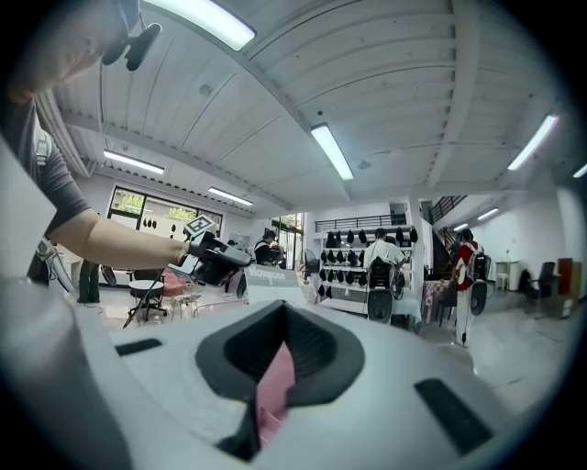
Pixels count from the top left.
Give me the depth of pixel (171, 235). Report lengths in cm. Roughly is fine.
Answer: 348 cm
Give the 3D distance separating pixel (278, 154) and pixel (214, 121). Report lengths in cm. Roughly is fine.
Answer: 112 cm
If I'm looking through this camera, how far away is pixel (214, 121) (cm)? Roughly is fine.
Answer: 142 cm
